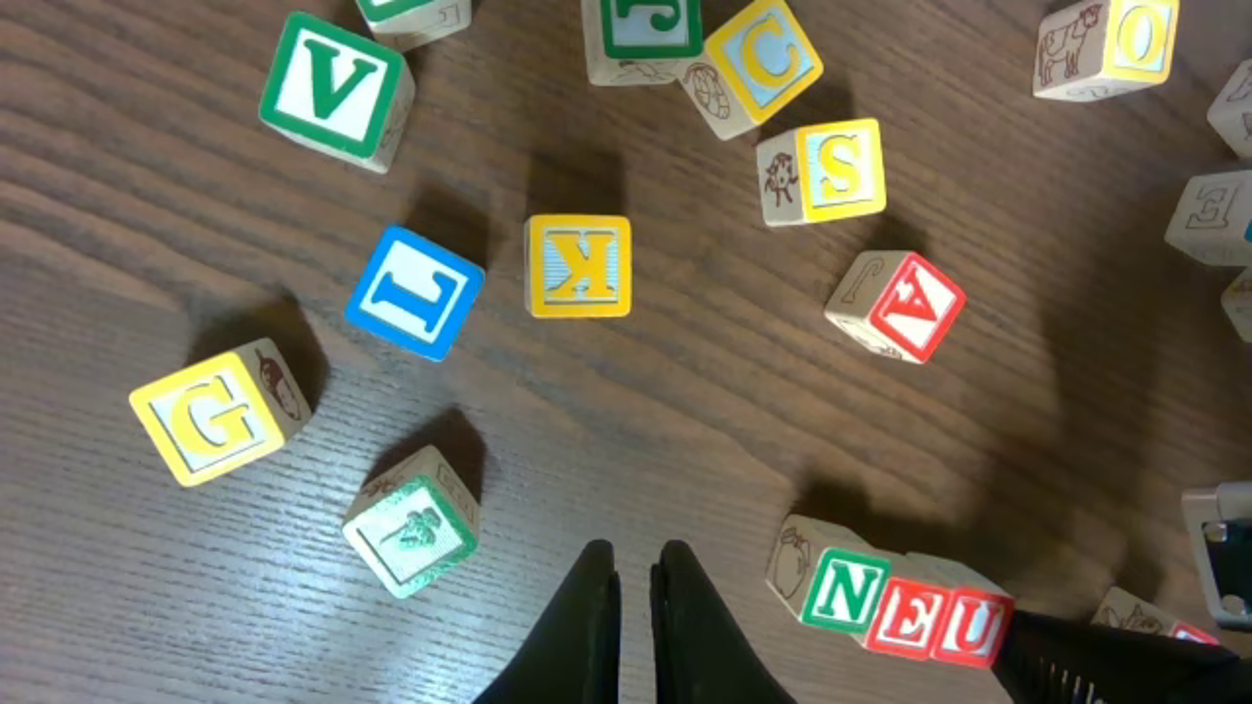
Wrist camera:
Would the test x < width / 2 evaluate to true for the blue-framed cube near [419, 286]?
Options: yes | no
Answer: yes
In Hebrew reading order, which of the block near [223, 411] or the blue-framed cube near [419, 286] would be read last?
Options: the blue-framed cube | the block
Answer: the block
